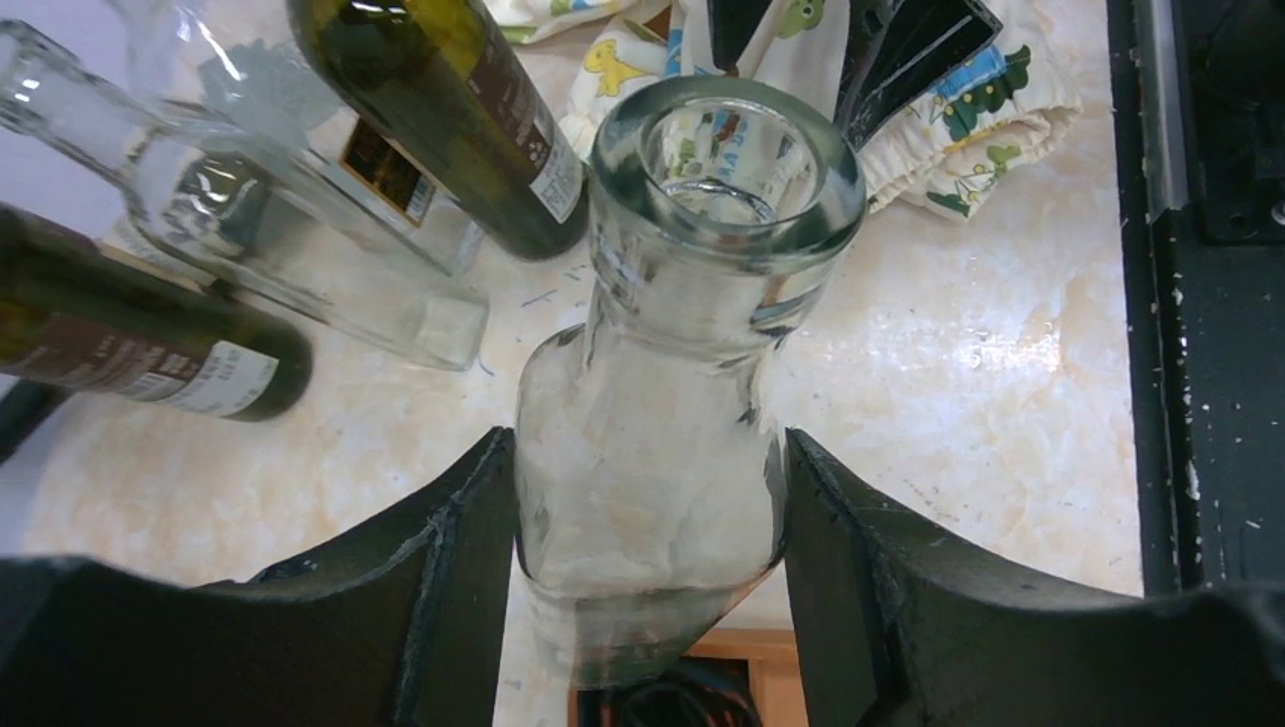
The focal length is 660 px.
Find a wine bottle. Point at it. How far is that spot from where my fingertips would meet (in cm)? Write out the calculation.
Where the fingertips would meet: pixel (653, 448), depth ~ 14.9 cm
Wine bottle: pixel (417, 59), depth ~ 26.0 cm
Ahead = object depth - fingertip depth = 26.0 - 14.9 = 11.1 cm
Right of the fingertips ~ -9.4 cm
Down from the fingertips ~ -14.1 cm
Straight-line distance = sqrt(ahead**2 + right**2 + down**2) = sqrt(11.1**2 + (-9.4)**2 + (-14.1)**2) = 20.3 cm
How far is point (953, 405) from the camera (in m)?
0.348
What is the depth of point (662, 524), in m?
0.123
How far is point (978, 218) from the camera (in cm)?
36.9
